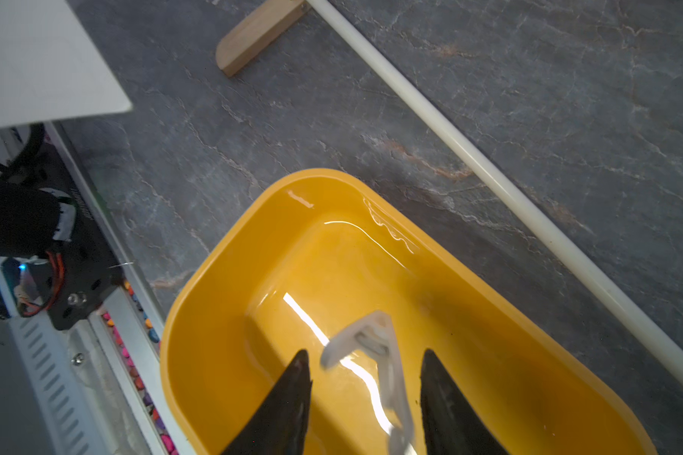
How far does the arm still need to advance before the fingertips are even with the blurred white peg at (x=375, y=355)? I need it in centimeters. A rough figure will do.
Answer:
7
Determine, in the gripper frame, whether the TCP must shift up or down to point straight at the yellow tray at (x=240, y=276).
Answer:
down
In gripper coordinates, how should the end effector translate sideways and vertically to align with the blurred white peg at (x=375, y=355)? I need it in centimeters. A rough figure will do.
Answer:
right 1, down 8
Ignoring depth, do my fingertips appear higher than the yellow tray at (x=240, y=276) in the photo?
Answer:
No.
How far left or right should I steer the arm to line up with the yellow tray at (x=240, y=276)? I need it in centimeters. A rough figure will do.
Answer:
left 9
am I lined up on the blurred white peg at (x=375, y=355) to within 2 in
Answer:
No.
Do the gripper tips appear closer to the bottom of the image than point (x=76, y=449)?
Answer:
No.
